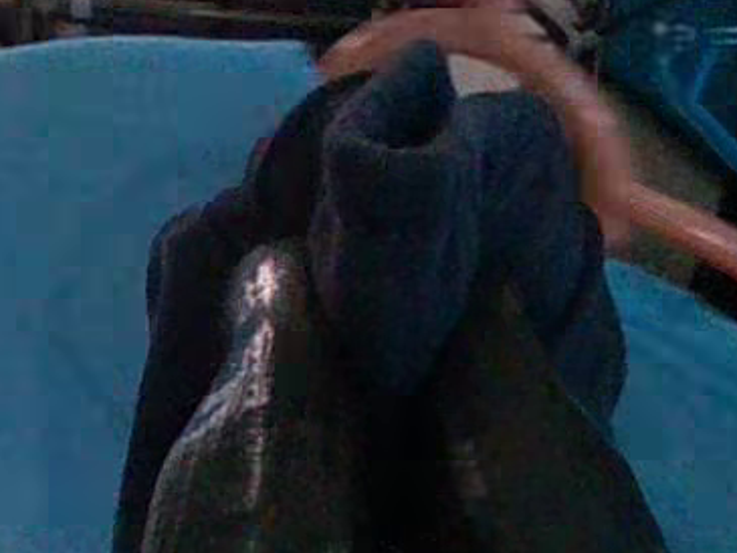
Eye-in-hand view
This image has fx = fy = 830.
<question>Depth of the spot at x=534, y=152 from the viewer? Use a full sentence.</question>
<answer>Judging by eye, the spot at x=534, y=152 is 8.7 centimetres from the camera.</answer>
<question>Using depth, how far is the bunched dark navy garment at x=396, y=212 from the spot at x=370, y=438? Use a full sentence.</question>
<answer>The distance separating the bunched dark navy garment at x=396, y=212 and the spot at x=370, y=438 is roughly 1.8 centimetres.</answer>
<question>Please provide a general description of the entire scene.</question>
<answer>Two dark gripper fingers extend from the bottom of the view towards a bunched, dark navy cloth item. The cloth lies over a light blue surface, and a blurry, curved, orange-brown shape is visible behind it. The image is dim and rather grainy.</answer>
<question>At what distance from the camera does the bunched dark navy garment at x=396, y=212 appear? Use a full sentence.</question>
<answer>The depth of the bunched dark navy garment at x=396, y=212 is 6.4 centimetres.</answer>
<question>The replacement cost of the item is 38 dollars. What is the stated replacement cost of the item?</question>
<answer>The stated replacement cost is 38 dollars.</answer>
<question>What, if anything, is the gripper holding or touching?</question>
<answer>The gripper appears to be touching a bunched piece of dark fabric.</answer>
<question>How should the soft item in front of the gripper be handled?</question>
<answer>Grasp a fold gently and lift slowly.</answer>
